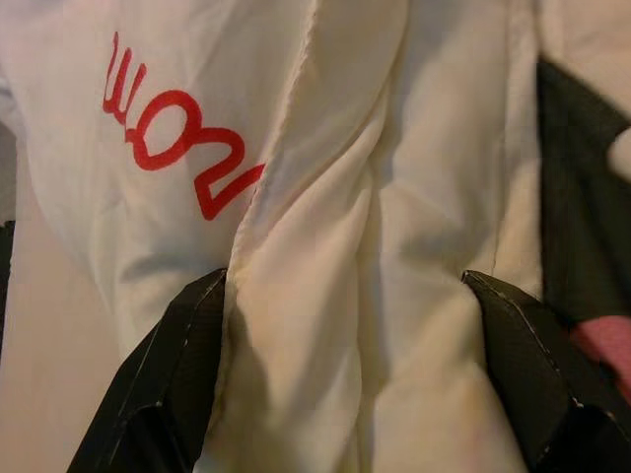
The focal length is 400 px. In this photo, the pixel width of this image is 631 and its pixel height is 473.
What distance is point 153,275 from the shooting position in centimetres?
10.8

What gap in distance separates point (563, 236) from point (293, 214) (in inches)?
2.84

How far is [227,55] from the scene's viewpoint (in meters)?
0.091

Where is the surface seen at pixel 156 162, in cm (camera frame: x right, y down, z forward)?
(-3.9, -1.7, 9.8)

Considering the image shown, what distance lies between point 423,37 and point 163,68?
6.9 centimetres

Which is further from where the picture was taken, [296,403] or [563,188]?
[563,188]

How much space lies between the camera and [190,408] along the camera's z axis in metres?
0.077

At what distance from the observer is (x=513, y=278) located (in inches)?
4.30

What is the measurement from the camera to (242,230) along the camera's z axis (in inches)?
3.80

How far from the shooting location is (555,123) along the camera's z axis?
0.374 feet

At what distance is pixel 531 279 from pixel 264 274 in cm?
7.1

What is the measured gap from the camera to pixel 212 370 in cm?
9.0

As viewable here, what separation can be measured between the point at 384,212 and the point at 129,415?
6.8 centimetres

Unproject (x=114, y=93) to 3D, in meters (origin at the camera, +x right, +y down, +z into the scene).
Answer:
(-0.054, -0.037, 0.108)

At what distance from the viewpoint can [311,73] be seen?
0.308 ft

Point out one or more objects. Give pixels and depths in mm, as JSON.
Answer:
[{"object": "blanket", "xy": [344, 245], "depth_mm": 93}]

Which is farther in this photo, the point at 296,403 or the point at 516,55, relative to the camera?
the point at 516,55
